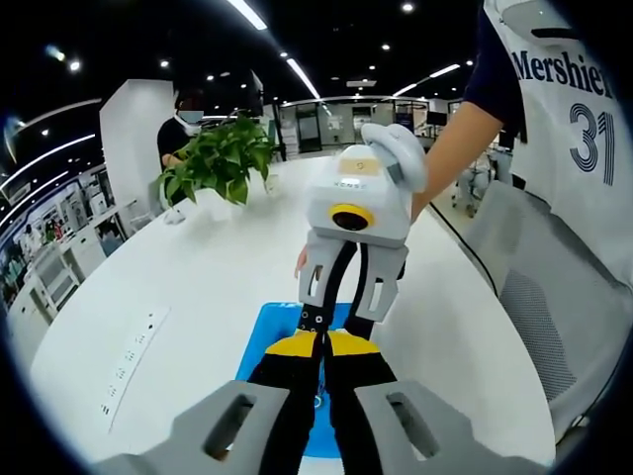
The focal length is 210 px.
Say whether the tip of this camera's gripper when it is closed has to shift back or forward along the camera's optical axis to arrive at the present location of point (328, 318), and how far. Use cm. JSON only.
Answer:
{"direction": "forward", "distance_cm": 4.5}

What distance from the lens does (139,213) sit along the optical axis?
6.280ft

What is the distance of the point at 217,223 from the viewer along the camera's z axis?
634 millimetres

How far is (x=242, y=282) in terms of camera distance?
361 mm

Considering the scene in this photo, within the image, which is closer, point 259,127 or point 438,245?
point 438,245

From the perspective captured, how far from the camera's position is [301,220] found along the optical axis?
0.570m

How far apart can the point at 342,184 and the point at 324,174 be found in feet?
0.051

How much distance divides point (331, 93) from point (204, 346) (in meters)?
6.078

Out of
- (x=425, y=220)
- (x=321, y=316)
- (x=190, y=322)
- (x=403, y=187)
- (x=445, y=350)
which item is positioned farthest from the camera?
(x=425, y=220)

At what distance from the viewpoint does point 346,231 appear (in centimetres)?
15.1

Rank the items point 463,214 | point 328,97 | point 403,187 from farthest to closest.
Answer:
point 328,97, point 463,214, point 403,187

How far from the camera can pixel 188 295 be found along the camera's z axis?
1.097 feet

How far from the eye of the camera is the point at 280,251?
1.441 ft

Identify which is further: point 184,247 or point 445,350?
point 184,247

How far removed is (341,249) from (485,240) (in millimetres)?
351

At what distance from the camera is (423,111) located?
15.067ft

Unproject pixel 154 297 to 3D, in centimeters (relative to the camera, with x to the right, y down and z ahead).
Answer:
(-34.5, 12.4, 32.7)

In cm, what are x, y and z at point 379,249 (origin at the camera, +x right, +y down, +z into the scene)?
(4.8, 0.9, 16.0)

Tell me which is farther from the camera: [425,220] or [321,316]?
[425,220]

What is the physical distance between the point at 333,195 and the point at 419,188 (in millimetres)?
63

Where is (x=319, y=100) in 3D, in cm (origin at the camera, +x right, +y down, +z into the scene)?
(4.2, -375.9, 479.7)

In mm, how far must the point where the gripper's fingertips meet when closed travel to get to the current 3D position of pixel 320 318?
42

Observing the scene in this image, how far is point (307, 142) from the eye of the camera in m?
5.356

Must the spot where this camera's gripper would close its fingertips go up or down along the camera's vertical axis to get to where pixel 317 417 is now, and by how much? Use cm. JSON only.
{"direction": "down", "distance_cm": 12.0}

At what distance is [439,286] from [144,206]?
3.039 meters

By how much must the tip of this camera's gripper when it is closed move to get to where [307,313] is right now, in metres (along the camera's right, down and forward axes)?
(-0.013, 0.001, 0.045)

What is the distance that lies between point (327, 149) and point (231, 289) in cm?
566.0
